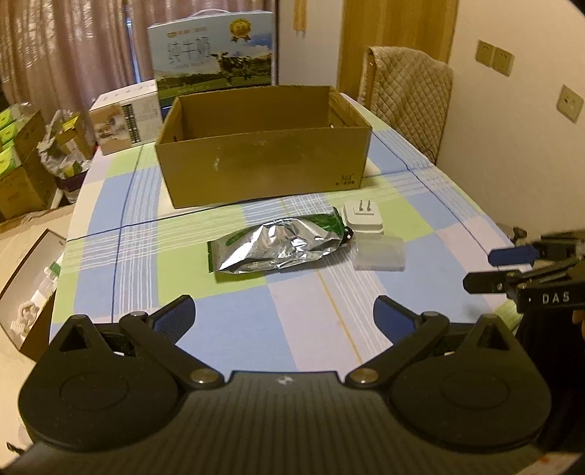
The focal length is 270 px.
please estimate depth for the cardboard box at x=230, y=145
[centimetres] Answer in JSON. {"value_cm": 37.5}
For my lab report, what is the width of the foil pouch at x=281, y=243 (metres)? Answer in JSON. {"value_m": 0.064}
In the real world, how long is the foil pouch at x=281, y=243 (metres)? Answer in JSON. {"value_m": 0.190}
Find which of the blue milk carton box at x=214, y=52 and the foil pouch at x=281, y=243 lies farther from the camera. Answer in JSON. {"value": "blue milk carton box"}
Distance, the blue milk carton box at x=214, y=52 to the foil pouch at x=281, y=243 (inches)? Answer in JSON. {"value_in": 17.9}
